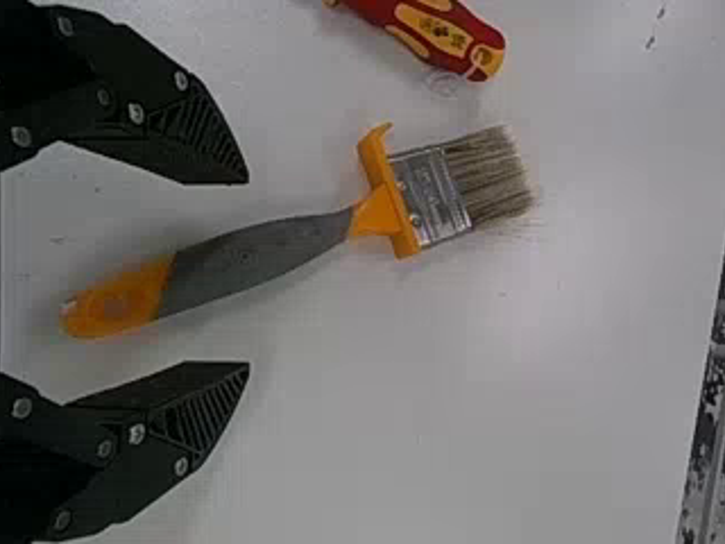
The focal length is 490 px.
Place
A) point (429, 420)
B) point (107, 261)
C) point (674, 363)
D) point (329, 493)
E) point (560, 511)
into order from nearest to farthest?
point (107, 261) → point (329, 493) → point (429, 420) → point (560, 511) → point (674, 363)

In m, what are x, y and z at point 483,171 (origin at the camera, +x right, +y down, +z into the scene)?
(0.065, -0.054, 0.258)

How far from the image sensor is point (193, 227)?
212mm

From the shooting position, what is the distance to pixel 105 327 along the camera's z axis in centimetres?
18.2

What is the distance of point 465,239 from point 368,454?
0.12 meters

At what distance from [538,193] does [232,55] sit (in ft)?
0.61

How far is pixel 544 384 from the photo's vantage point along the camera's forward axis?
27.8cm

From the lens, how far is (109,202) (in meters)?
0.20

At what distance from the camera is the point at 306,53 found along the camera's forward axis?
0.24 metres

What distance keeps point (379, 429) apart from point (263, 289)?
0.09 meters

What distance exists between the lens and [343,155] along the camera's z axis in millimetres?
244

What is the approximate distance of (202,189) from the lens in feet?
0.71

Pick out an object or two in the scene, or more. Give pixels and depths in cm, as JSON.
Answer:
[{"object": "brush handle", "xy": [263, 257], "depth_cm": 20.5}, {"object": "screwdriver handle", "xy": [438, 32], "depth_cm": 24.4}]

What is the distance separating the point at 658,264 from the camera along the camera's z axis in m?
0.34

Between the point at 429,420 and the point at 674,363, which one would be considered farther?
the point at 674,363

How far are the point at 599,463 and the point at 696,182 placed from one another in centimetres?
24.2

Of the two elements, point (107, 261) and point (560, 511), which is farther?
point (560, 511)

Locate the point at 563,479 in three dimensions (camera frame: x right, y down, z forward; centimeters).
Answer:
(11.6, 12.0, 27.4)
